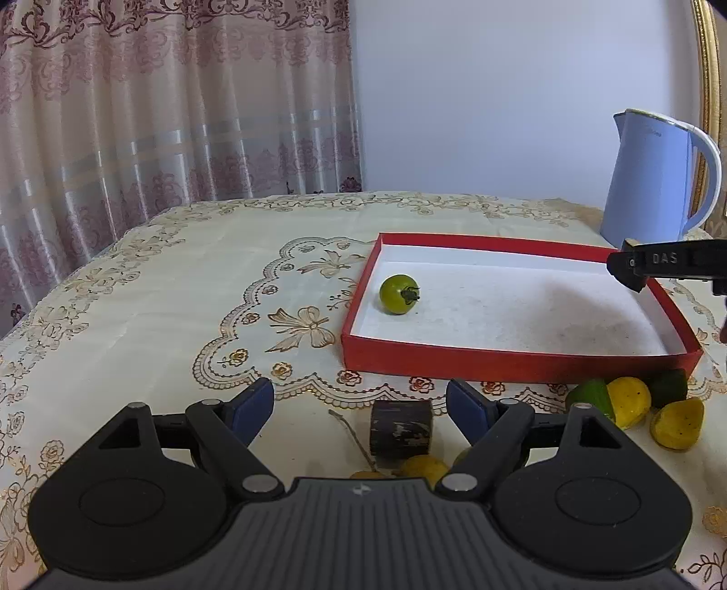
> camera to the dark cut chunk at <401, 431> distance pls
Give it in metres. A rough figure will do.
0.17
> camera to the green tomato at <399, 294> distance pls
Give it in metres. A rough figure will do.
0.28
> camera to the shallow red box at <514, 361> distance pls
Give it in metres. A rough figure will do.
0.21
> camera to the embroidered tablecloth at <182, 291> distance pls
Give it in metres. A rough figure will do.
0.36
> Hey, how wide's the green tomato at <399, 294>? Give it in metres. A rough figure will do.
0.03
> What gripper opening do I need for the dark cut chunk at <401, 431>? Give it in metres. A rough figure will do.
0.03
